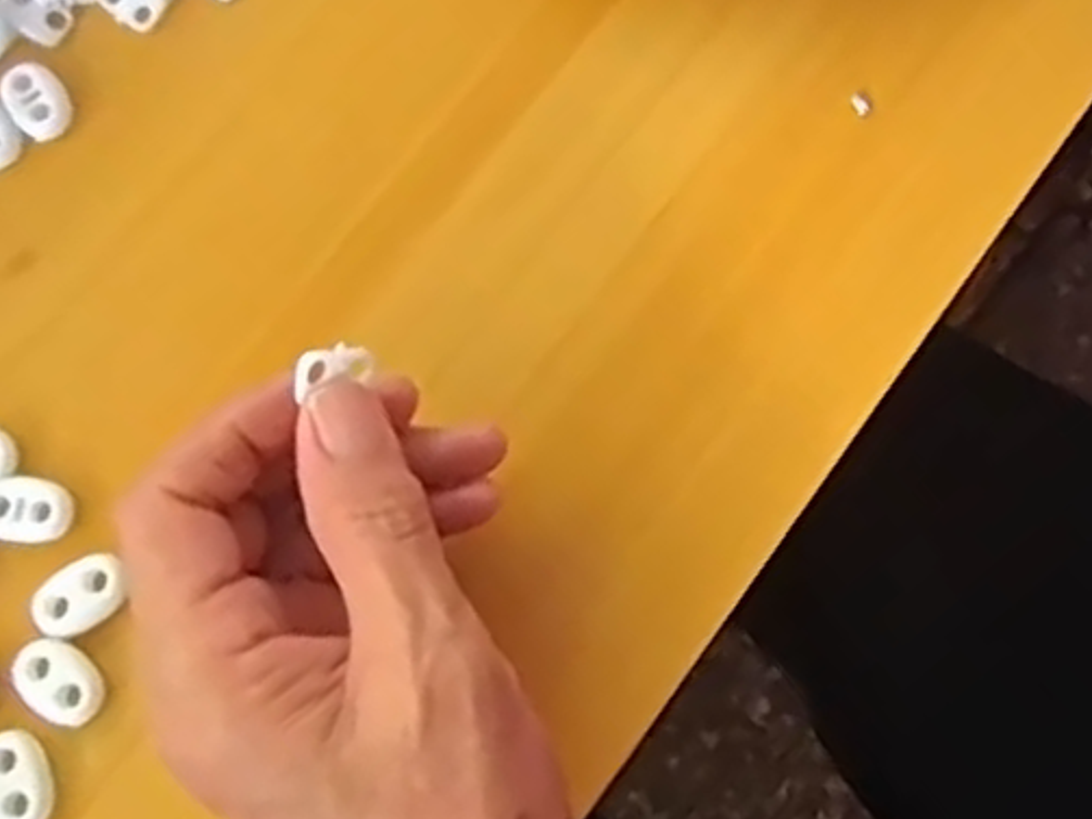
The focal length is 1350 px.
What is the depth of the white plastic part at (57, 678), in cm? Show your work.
Edges: (12, 684), (105, 684)
True span ≈ 2.1 cm
Apparent span = 105 − 12 = 93 px
Depth = focal length × true span / apparent span = 1350 × 2.1 / 93 = 30.5 cm
